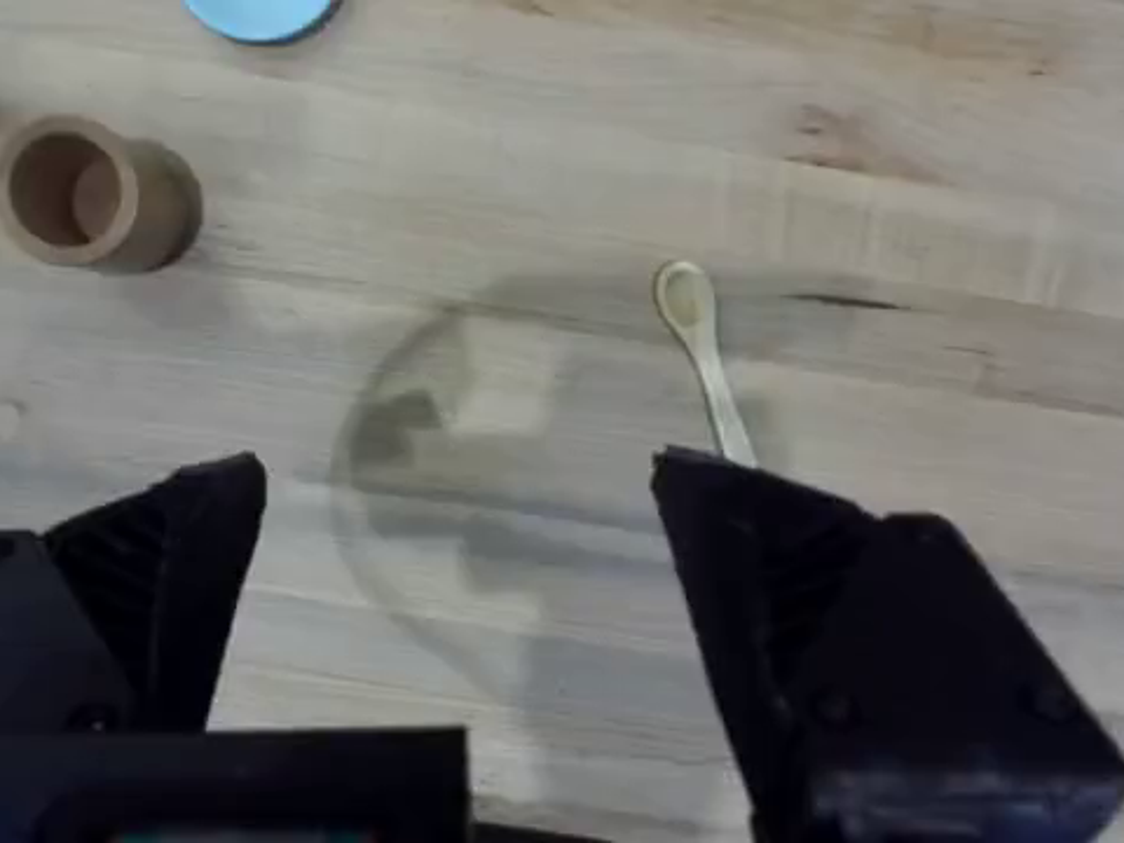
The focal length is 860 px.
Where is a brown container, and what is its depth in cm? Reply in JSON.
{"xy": [78, 193], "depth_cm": 39.4}
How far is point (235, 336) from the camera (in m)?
0.396
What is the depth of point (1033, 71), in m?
0.386
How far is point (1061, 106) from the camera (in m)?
0.387
